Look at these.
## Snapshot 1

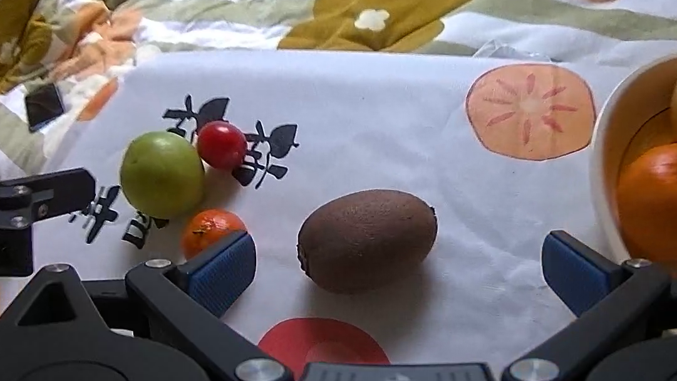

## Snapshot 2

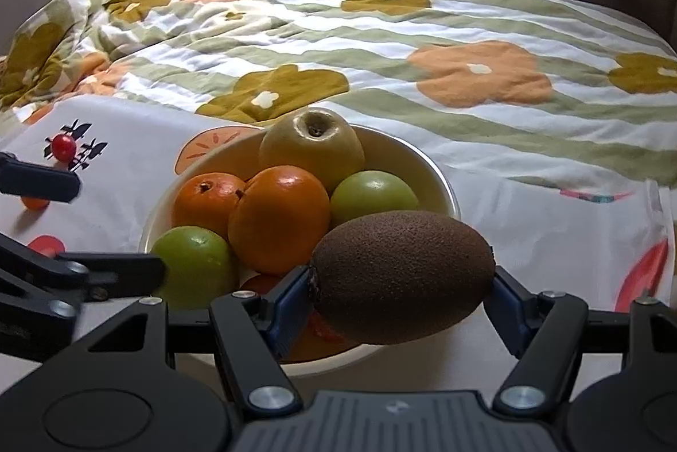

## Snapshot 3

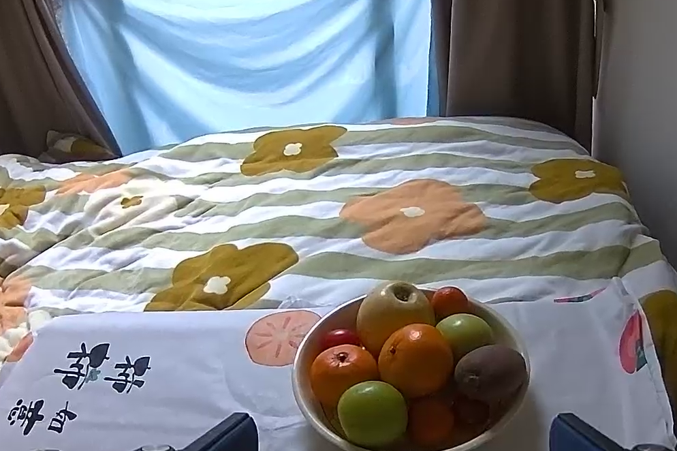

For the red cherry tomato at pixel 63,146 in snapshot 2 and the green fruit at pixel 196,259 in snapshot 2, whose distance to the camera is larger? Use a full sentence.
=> Comparing the red cherry tomato at pixel 63,146 in snapshot 2 with the green fruit at pixel 196,259 in snapshot 2, the object at greater depth is the red cherry tomato.
